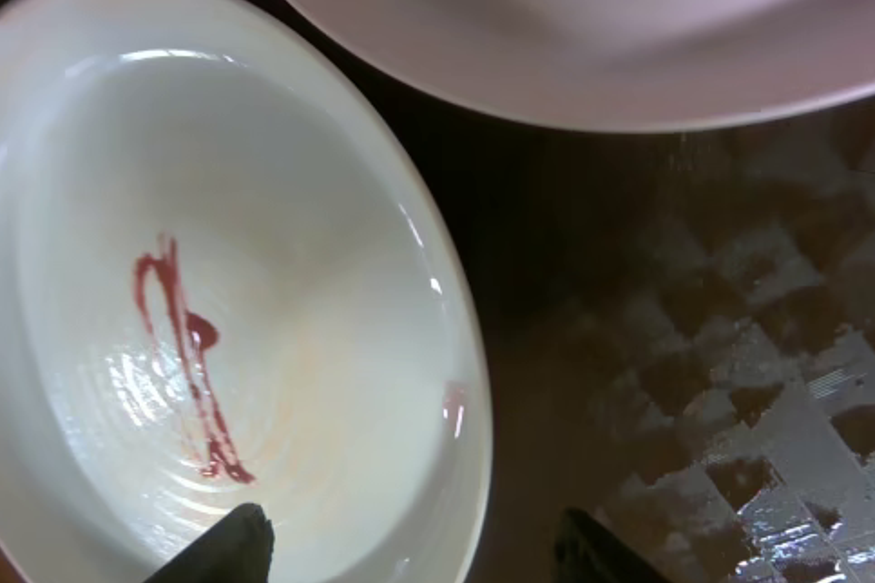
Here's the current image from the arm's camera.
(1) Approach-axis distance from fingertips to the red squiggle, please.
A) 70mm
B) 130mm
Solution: A)
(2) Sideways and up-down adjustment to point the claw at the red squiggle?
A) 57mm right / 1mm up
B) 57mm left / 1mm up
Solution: B)
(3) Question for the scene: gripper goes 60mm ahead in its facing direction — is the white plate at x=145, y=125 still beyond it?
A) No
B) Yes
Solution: B)
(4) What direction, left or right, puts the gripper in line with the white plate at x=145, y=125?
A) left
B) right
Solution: A)
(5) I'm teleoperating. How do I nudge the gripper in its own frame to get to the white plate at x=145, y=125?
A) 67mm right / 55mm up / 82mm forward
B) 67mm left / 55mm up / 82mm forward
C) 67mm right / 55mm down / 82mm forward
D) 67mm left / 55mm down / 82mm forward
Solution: B)
